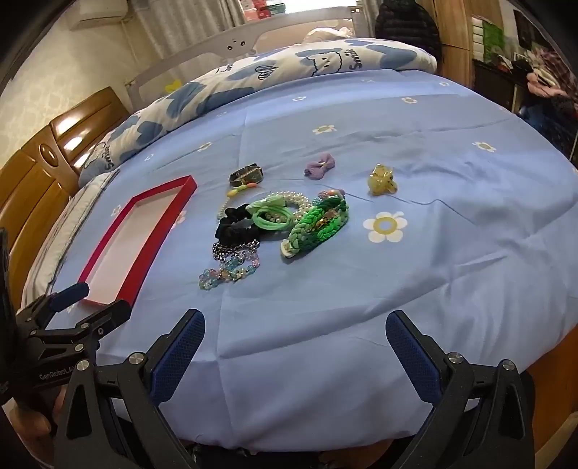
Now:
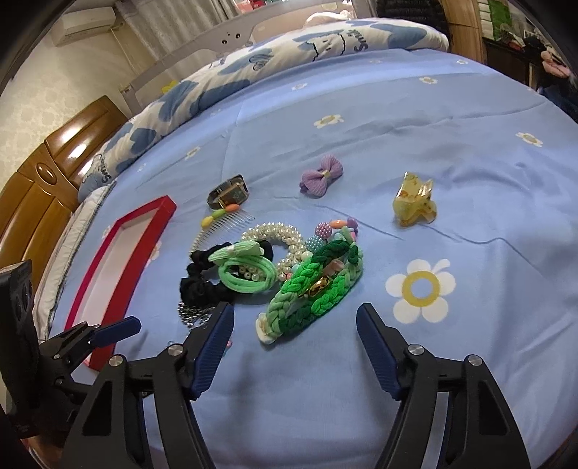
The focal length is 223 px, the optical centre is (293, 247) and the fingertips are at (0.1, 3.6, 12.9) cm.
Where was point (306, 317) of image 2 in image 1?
[314, 241]
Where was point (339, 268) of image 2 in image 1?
[334, 214]
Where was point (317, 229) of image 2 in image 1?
[319, 194]
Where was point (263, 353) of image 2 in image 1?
[284, 265]
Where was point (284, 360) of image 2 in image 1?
[300, 268]
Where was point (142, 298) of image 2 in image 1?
[170, 251]
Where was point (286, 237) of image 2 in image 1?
[297, 200]
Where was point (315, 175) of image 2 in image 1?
[317, 165]
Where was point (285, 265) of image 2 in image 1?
[298, 214]
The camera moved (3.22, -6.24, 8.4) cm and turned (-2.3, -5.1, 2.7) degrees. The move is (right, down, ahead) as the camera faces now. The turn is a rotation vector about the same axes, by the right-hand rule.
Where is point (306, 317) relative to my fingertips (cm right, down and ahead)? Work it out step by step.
Match in image 1: (314, 241)
Lens distortion: small
Without the rotation = (314, 241) rotated by (2.3, 5.1, -2.7) degrees = (334, 230)
Disparity in y = 230 - 317 = -87 px
Pixels from centre = 230 - 247 = -17 px
Depth = (focal length · move down - pixels from centre · move ahead) / disparity = (223 · (-6.24) - (-17) · 8.4) / (-87) = (-1391.52 - (-142.8)) / (-87) = -1248.72 / (-87) = 14.4 cm
Right of the camera = (x - centre x) · depth / focal length = (306 - 293) · 14.4 / 223 = 0.8 cm
Down from the camera = (y - centre y) · depth / focal length = (317 - 247) · 14.4 / 223 = 4.5 cm
From the fingertips = (right, down, depth) - fingertips = (0.8, 4.5, 14.4) - (0.1, 3.6, 12.9) = (0.7, 0.9, 1.5) cm
Would closing now pinch that exact spot? maybe
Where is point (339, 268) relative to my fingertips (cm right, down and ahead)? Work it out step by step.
Match in image 1: (334, 214)
Lens distortion: small
Without the rotation = (334, 214) rotated by (2.3, 5.1, -2.7) degrees = (353, 202)
Disparity in y = 202 - 268 = -66 px
Pixels from centre = 202 - 247 = -45 px
Depth = (focal length · move down - pixels from centre · move ahead) / disparity = (223 · (-6.24) - (-45) · 8.4) / (-66) = (-1391.52 - (-378)) / (-66) = -1013.52 / (-66) = 15.4 cm
Right of the camera = (x - centre x) · depth / focal length = (339 - 293) · 15.4 / 223 = 3.2 cm
Down from the camera = (y - centre y) · depth / focal length = (268 - 247) · 15.4 / 223 = 1.5 cm
From the fingertips = (right, down, depth) - fingertips = (3.2, 1.5, 15.4) - (0.1, 3.6, 12.9) = (3.1, -2.1, 2.5) cm
Would closing now pinch that exact spot? no
